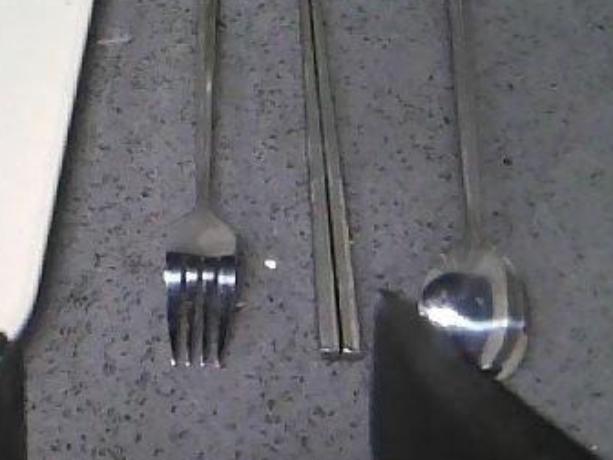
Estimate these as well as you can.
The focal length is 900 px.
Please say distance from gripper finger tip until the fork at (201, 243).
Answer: 7.6in.
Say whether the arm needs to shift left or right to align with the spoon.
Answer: Right.
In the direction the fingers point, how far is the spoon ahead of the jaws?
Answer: 6.8in.
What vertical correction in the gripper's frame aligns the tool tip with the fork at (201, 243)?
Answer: 2.7in down.
